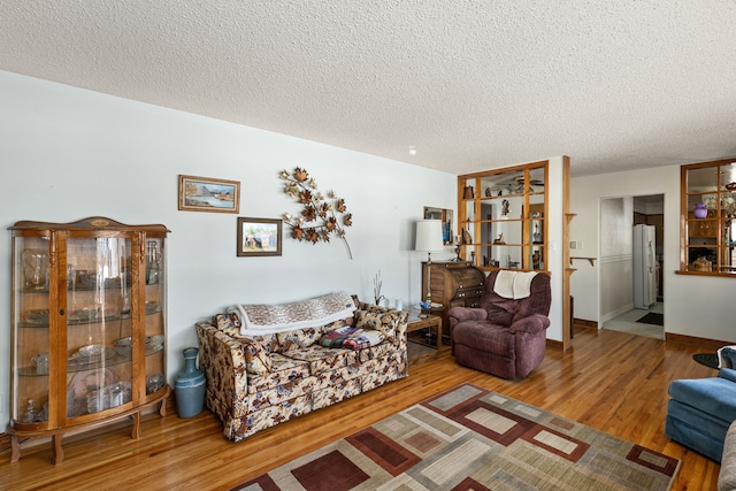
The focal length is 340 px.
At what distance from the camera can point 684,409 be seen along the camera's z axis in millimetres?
2217

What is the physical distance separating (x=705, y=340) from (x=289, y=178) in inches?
221

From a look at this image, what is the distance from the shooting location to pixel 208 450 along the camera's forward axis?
7.23 feet

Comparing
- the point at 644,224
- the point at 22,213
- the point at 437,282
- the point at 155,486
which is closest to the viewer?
the point at 155,486

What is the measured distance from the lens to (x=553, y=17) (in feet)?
5.37

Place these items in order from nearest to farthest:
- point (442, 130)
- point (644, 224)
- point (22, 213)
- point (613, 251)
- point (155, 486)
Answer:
point (155, 486) < point (22, 213) < point (442, 130) < point (613, 251) < point (644, 224)

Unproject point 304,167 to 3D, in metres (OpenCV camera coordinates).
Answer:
(-0.67, -0.83, 3.59)

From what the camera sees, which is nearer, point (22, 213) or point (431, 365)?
point (22, 213)

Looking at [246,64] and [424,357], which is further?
[424,357]

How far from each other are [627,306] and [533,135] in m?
5.12

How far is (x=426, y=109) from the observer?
2.77m

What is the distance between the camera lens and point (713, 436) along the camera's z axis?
2043mm

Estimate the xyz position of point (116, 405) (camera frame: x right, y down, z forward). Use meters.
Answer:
(-1.68, 1.07, 2.27)

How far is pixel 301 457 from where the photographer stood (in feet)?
6.97

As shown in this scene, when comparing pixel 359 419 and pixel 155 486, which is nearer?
pixel 155 486

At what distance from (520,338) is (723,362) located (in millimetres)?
1390

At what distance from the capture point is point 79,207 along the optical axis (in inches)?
95.9

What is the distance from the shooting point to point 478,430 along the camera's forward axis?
240cm

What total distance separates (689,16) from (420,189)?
3.32 m

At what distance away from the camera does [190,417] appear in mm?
2613

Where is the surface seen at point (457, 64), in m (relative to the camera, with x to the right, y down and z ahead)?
(0.54, -1.10, 2.07)

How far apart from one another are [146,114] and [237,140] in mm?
712

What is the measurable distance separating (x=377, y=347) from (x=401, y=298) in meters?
1.59
